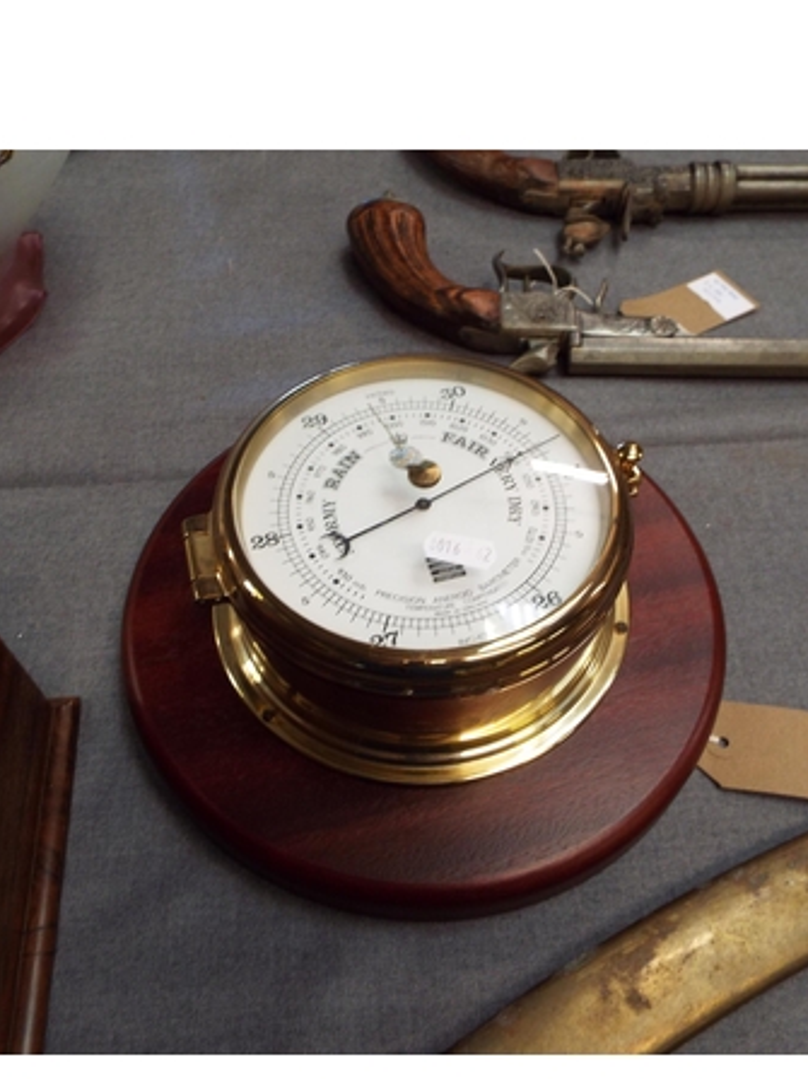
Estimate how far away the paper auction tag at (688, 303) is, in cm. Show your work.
Opposite edges: (619, 309), (757, 303)
Real span ≈ 7.4 cm
Span in pixels = √((757 − 619)² + (309 − 303)²) = 138 px
Focal length ≈ 1240 px
Depth = focal length × real span ÷ span in pixels = 1240 × 7.4 ÷ 138 = 66.5 cm
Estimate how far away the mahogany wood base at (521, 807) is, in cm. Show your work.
Opposite edges: (122, 676), (726, 676)
Real span ≈ 21.8 cm
Span in pixels = 726 − 122 = 604 px
Depth = focal length × real span ÷ span in pixels = 1240 × 21.8 ÷ 604 = 44.8 cm
